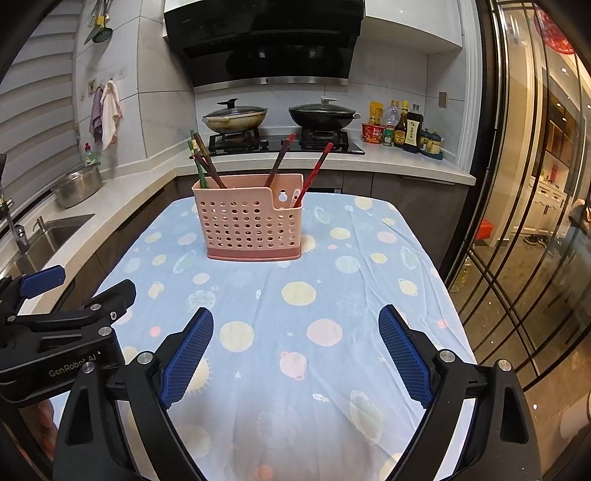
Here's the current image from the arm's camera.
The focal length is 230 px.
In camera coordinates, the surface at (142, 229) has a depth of 0.624 m.
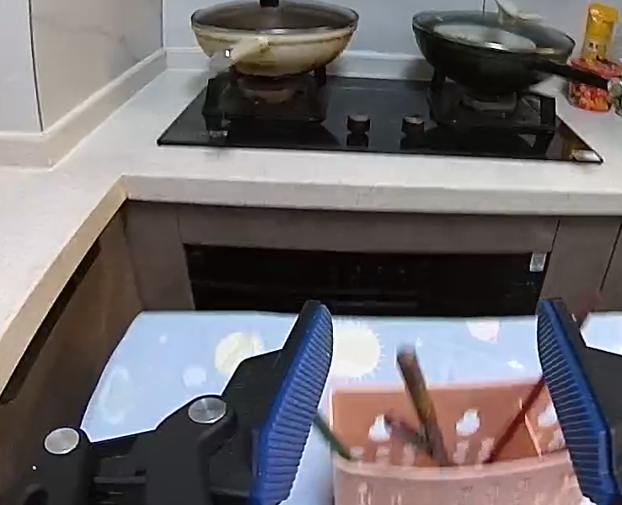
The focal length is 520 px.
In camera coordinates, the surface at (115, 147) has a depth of 0.809 m.
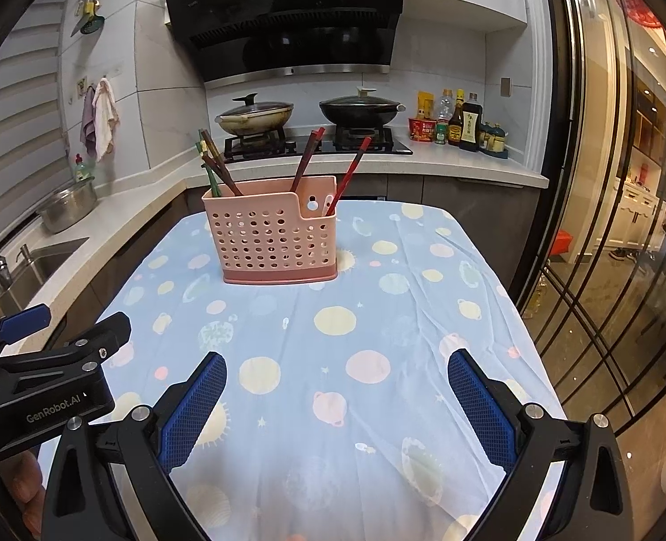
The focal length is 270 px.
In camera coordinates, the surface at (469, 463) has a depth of 0.188 m.
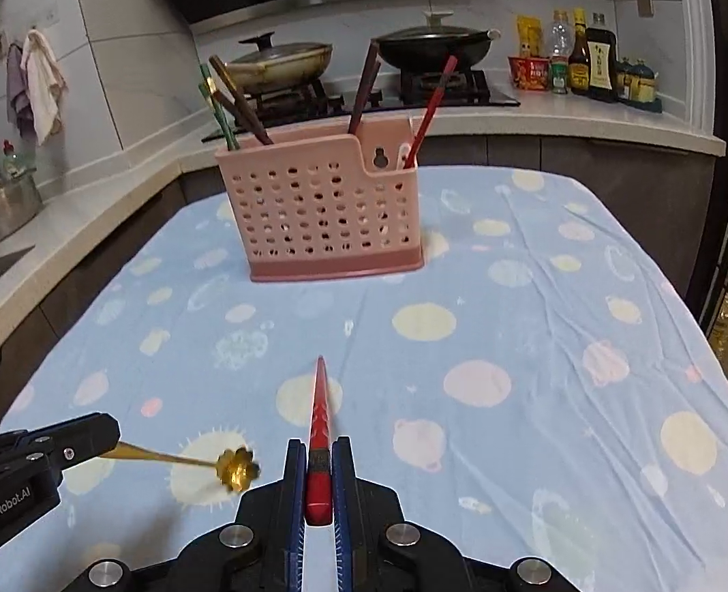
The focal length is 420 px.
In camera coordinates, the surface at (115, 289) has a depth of 0.480 m.
